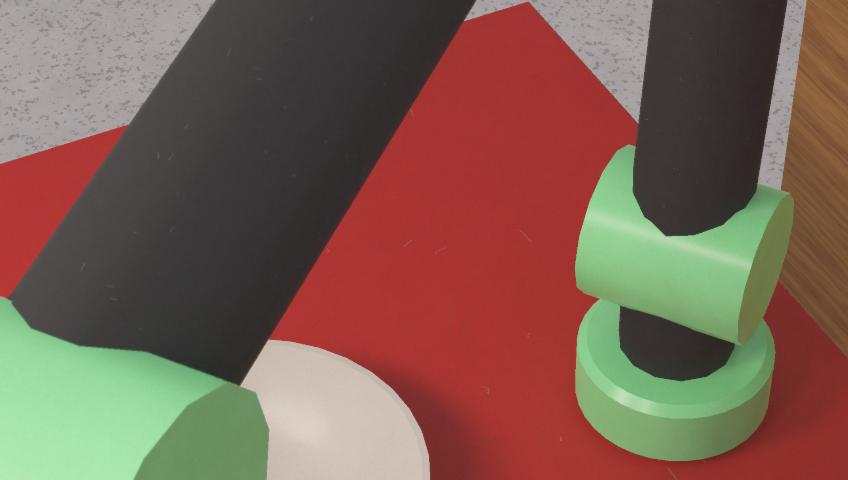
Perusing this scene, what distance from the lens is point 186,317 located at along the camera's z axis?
1.262 feet

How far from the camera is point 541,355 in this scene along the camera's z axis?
88.1 cm

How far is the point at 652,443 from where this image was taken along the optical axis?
82.3 centimetres

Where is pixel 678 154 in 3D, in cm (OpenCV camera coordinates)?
(9.8, -3.3, 74.7)

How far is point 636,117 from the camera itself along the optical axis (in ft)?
7.111

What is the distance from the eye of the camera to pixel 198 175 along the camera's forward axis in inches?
15.54

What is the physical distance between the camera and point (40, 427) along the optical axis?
1.169 feet

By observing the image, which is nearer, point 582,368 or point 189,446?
point 189,446

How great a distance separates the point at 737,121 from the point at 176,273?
1.286ft

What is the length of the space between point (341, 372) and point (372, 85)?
0.421 meters

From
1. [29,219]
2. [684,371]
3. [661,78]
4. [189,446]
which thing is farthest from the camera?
[29,219]

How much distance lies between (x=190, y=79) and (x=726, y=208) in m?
0.389

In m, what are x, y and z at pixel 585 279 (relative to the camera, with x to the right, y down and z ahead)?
(0.066, 0.016, 0.795)

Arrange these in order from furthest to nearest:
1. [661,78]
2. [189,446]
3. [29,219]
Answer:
[29,219]
[661,78]
[189,446]

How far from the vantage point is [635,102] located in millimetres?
2187

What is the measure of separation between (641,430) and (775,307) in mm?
118

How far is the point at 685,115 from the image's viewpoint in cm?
73.6

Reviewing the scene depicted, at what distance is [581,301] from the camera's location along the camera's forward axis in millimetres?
906

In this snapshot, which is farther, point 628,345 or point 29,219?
point 29,219

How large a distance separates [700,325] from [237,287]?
418 mm

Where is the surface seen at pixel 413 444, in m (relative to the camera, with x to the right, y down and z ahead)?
(-0.004, 0.084, 0.797)

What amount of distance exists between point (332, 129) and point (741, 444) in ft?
1.541

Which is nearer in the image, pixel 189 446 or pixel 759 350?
pixel 189 446
